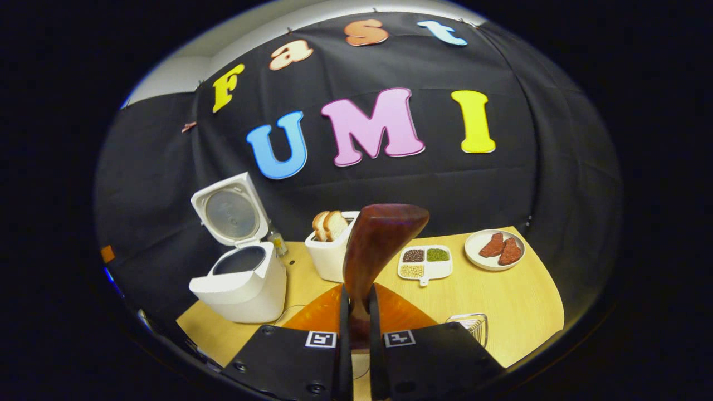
1. I'd like the distance from the camera to the spot at pixel (331, 217). (Unit: centimetres) Reply in plain English.
The spot at pixel (331, 217) is at a depth of 49.6 centimeters.
2. Which has more distance from the camera: the spot at pixel (470, 169) or the spot at pixel (242, 180)? Reply in plain English.
Of the spot at pixel (242, 180) and the spot at pixel (470, 169), the more distant from the viewpoint is the spot at pixel (470, 169).
3. depth from camera for the spot at pixel (483, 117)
(Unit: centimetres) Reply in plain English.
In this image, the depth of the spot at pixel (483, 117) is roughly 49.4 centimeters.
4. Less than 30 centimeters between the lens and the spot at pixel (489, 213)?
no
5. the depth at the spot at pixel (421, 237) (centimetres)? Reply in plain English.
The estimated depth of the spot at pixel (421, 237) from the camera is 74.5 centimeters.
